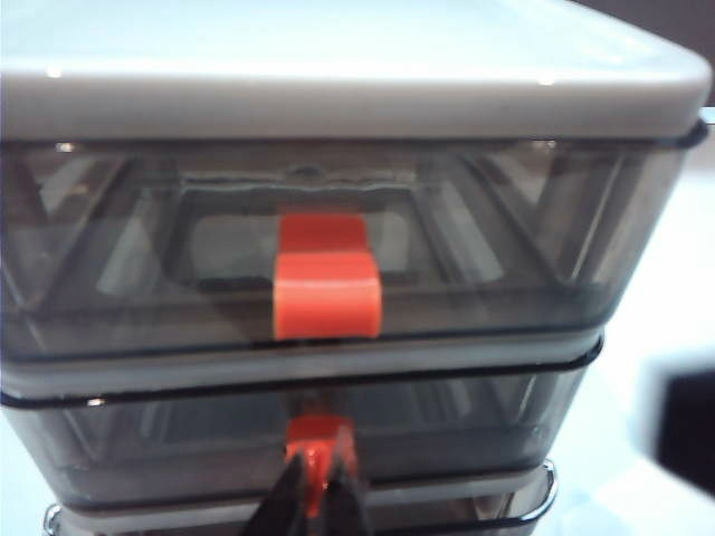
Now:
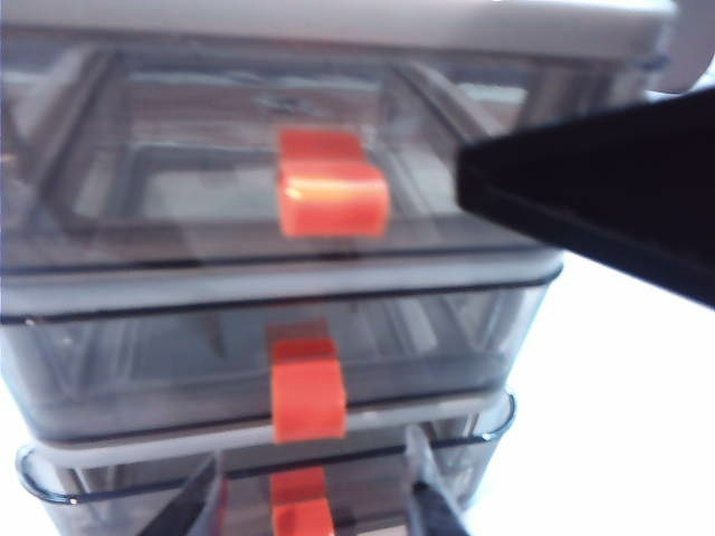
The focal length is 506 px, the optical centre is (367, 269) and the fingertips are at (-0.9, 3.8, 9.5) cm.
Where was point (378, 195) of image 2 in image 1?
[368, 295]
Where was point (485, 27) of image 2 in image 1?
[493, 116]
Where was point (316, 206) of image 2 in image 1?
[301, 307]
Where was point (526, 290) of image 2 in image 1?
[558, 373]
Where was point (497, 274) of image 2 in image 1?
[521, 355]
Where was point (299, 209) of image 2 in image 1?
[285, 310]
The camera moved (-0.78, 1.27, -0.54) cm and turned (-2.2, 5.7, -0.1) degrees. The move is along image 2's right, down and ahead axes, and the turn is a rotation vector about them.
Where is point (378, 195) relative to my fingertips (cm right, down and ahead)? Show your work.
Same point in image 1: (368, 295)
Lens distortion: small
Without the rotation = (368, 295) rotated by (2.2, -5.7, 0.1) degrees = (317, 276)
Parallax in y = 276 − 195 = 81 px
Pixels from centre = 276 − 269 = 7 px
Depth = (focal length × move down − pixels from centre × move ahead) ÷ parallax = (506 × 1.27 − 7 × (-0.54)) ÷ 81 = (642.62 − (-3.78)) ÷ 81 = 646.4 ÷ 81 = 8.0 cm
Right of the camera = (x − centre x) × depth ÷ focal length = (378 − 367) × 8.0 ÷ 506 = 0.2 cm
Down from the camera = (y − centre y) × depth ÷ focal length = (195 − 269) × 8.0 ÷ 506 = -1.2 cm
Offset = (right, down, depth) − fingertips = (0.2, -1.2, 8.0) − (-0.9, 3.8, 9.5) = (1.1, -5.0, -1.5) cm
Between the fingers? no
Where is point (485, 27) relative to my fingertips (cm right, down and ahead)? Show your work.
Same point in image 1: (493, 116)
Lens distortion: small
Without the rotation = (493, 116) rotated by (2.2, -5.7, 0.1) degrees = (442, 98)
Parallax in y = 98 − 27 = 71 px
Pixels from centre = 98 − 269 = -171 px
Depth = (focal length × move down − pixels from centre × move ahead) ÷ parallax = (506 × 1.27 − (-171) × (-0.54)) ÷ 71 = (642.62 − 92.34) ÷ 71 = 550.28 ÷ 71 = 7.8 cm
Right of the camera = (x − centre x) × depth ÷ focal length = (485 − 367) × 7.8 ÷ 506 = 1.8 cm
Down from the camera = (y − centre y) × depth ÷ focal length = (27 − 269) × 7.8 ÷ 506 = -3.7 cm
Offset = (right, down, depth) − fingertips = (1.8, -3.7, 7.8) − (-0.9, 3.8, 9.5) = (2.7, -7.5, -1.7) cm
Between the fingers? no
